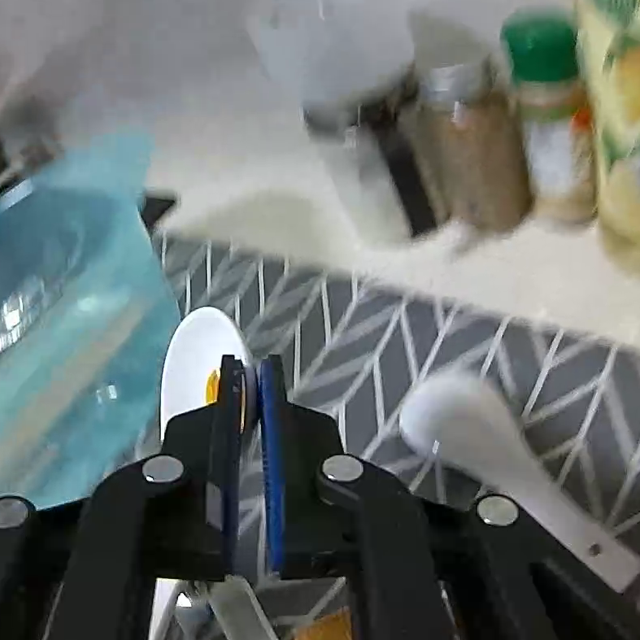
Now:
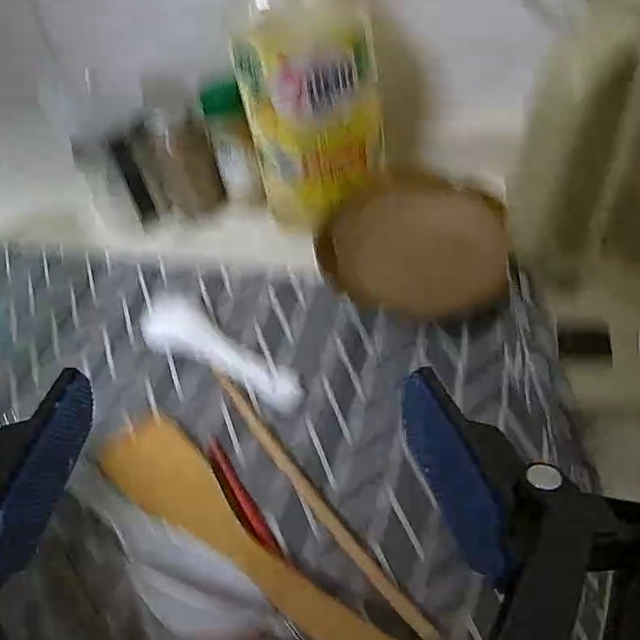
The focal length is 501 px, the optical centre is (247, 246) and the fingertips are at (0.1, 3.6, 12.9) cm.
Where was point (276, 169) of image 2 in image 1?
[634, 169]
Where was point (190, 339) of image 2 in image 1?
[475, 443]
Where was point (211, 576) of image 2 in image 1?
out of view
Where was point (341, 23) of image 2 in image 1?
out of view
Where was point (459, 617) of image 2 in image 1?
out of view
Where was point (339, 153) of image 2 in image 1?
out of view
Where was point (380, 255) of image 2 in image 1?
out of view
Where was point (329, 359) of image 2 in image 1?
out of view
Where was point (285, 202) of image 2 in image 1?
[633, 222]
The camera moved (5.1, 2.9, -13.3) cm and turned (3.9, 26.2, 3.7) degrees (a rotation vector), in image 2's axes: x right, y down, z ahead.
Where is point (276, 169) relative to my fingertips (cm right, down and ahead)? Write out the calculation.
In image 1: (634, 169)
Lens distortion: too large to triangulate
Estimated depth: about 35.8 cm
Right of the camera = (x - centre x) * depth / focal length = (276 - 247) * 35.8 / 501 = 2.1 cm
Down from the camera = (y - centre y) * depth / focal length = (169 - 246) * 35.8 / 501 = -5.5 cm
Offset = (right, down, depth) - fingertips = (2.1, -5.5, 35.8) - (0.1, 3.6, 12.9) = (2.0, -9.1, 22.9) cm
Would closing now pinch that exact spot? no
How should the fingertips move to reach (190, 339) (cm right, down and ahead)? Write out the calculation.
In image 1: (475, 443)
Lens distortion: too large to triangulate
Estimated depth: about 32.9 cm
Right of the camera = (x - centre x) * depth / focal length = (190 - 247) * 32.9 / 501 = -3.7 cm
Down from the camera = (y - centre y) * depth / focal length = (339 - 246) * 32.9 / 501 = 6.1 cm
Offset = (right, down, depth) - fingertips = (-3.7, 6.1, 32.9) - (0.1, 3.6, 12.9) = (-3.8, 2.5, 20.0) cm
Would closing now pinch that exact spot? no
